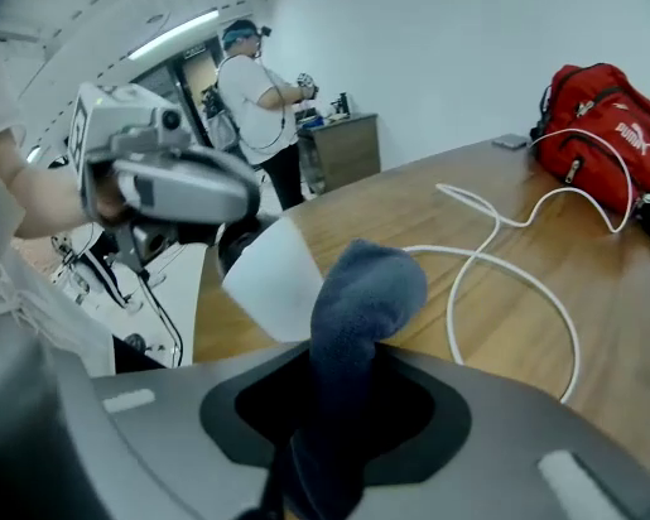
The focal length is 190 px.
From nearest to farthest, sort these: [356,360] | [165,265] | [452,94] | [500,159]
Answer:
[356,360] → [500,159] → [452,94] → [165,265]

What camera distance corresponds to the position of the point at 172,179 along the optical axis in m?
0.086

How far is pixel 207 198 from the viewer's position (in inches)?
3.75

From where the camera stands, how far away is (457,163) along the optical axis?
1.136ft

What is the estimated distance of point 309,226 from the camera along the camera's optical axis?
307 mm

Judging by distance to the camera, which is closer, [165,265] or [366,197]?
[366,197]

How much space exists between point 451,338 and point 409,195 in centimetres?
24.7

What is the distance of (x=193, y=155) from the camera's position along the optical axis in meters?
0.130

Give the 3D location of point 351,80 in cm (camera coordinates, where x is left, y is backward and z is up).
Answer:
(-17.5, -109.4, 134.8)

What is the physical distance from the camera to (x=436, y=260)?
19.6 cm

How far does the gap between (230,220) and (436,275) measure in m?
0.194

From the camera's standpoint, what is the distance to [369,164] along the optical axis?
1.316 metres

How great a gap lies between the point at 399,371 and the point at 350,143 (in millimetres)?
1397

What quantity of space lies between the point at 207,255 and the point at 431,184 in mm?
439

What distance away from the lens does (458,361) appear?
12.2 cm

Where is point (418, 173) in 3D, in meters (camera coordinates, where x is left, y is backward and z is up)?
(-0.192, -0.348, 0.180)

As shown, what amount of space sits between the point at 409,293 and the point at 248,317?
186 mm

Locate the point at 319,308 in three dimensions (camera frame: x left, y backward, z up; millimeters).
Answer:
(3, -98, -25)

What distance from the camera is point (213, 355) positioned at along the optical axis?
0.187 metres

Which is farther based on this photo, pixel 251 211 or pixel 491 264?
pixel 491 264

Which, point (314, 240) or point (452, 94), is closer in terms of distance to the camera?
point (314, 240)

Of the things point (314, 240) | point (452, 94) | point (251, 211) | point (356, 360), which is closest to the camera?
point (356, 360)

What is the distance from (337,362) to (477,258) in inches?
7.85
